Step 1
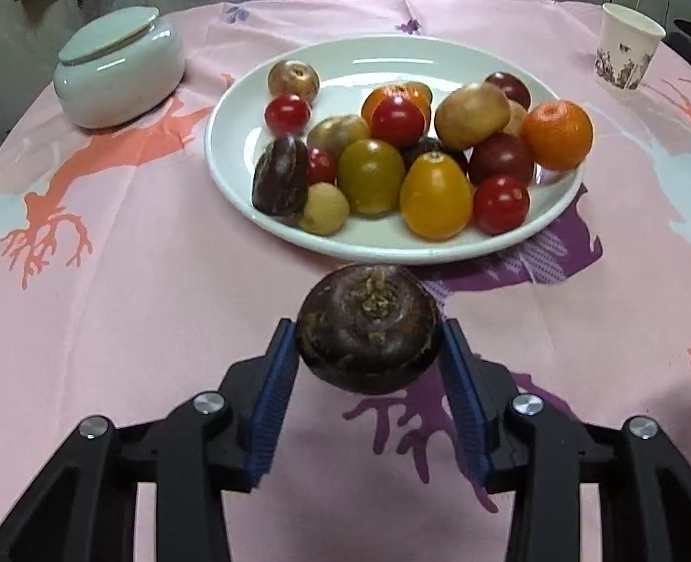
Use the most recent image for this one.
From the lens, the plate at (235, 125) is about 259 millimeters away.
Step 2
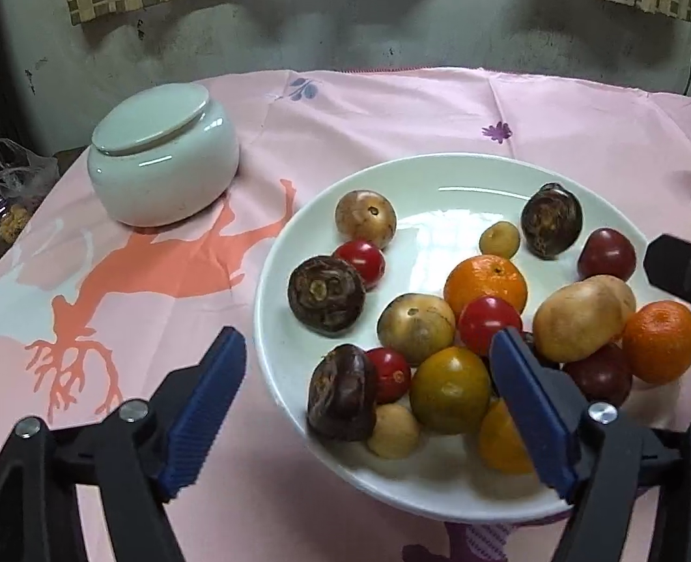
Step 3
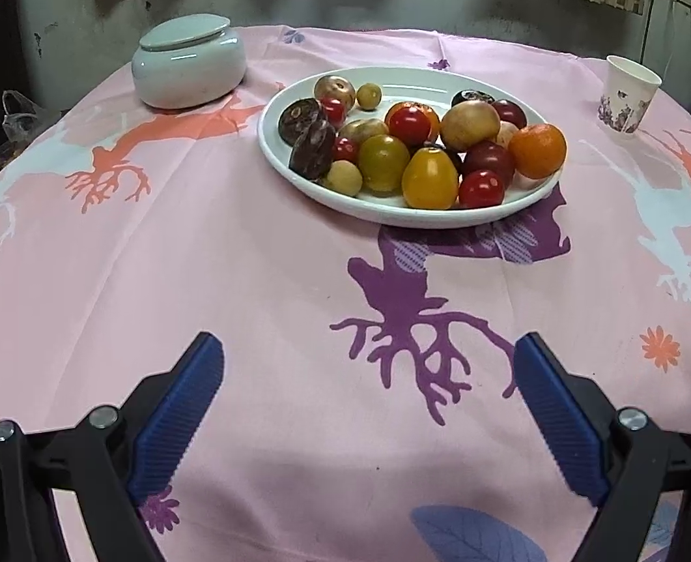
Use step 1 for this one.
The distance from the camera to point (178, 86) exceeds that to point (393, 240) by 127 millimeters.
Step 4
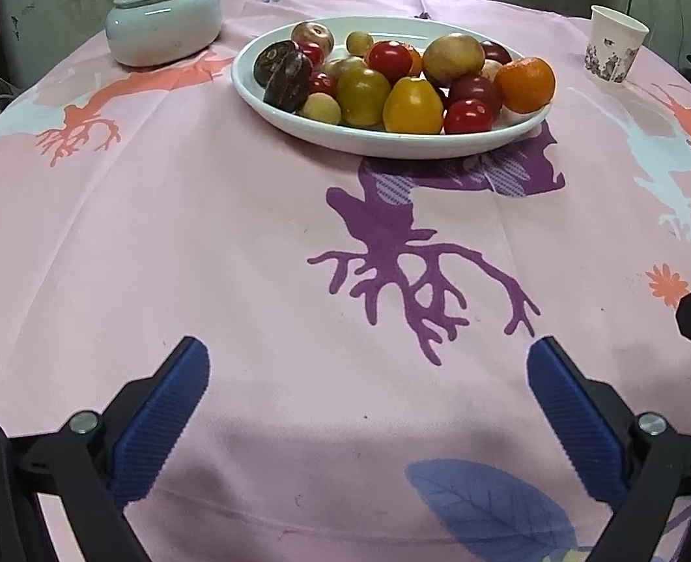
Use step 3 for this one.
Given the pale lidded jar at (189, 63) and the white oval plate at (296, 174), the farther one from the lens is the pale lidded jar.
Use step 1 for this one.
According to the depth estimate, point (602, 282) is 196 millimeters from the camera.
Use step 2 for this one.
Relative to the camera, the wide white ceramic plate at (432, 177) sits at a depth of 288 millimeters.
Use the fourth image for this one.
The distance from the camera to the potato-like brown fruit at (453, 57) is 223 millimeters.
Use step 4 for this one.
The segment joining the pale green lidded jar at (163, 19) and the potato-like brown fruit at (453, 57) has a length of 292 millimeters.
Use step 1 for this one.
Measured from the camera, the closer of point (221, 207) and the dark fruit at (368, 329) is the dark fruit at (368, 329).
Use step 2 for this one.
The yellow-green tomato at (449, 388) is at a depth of 167 millimeters.
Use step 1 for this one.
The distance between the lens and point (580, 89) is 308 millimeters.
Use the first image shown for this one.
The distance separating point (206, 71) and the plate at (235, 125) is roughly 138 millimeters.
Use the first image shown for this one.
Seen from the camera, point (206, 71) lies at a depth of 338 millimeters.
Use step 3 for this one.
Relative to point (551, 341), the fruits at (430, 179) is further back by 37 millimeters.
